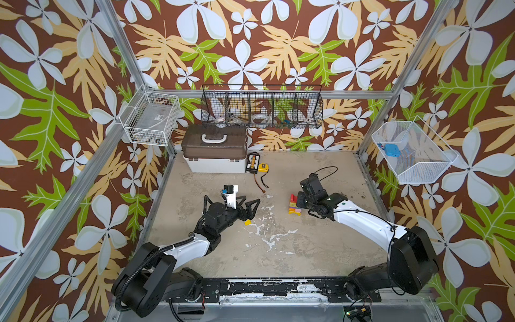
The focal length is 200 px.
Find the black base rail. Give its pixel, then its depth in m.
(258, 290), 0.764 m
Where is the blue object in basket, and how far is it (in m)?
(391, 149), 0.871 m
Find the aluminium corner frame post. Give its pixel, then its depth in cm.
(407, 79), 87.5 cm
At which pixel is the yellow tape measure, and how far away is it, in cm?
(263, 167), 112.7 cm
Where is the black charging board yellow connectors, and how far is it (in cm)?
(253, 158), 117.3 cm
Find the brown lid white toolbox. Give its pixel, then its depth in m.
(210, 149), 0.973 m
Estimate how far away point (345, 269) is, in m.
0.814
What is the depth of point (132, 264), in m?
0.445
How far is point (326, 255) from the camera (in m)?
0.848
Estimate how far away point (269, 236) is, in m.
0.900
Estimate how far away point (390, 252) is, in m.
0.443
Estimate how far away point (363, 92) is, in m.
0.961
